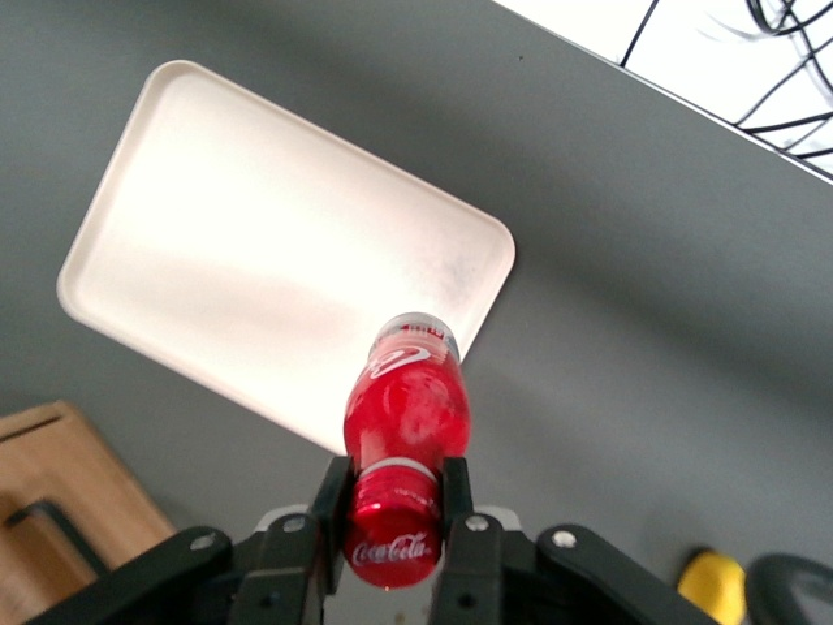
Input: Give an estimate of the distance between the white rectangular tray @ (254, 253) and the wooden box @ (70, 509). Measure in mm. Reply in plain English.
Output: Going straight from the white rectangular tray @ (254, 253) to the wooden box @ (70, 509) covers 268 millimeters.
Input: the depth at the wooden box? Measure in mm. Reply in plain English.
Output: The camera depth at the wooden box is 417 millimeters.
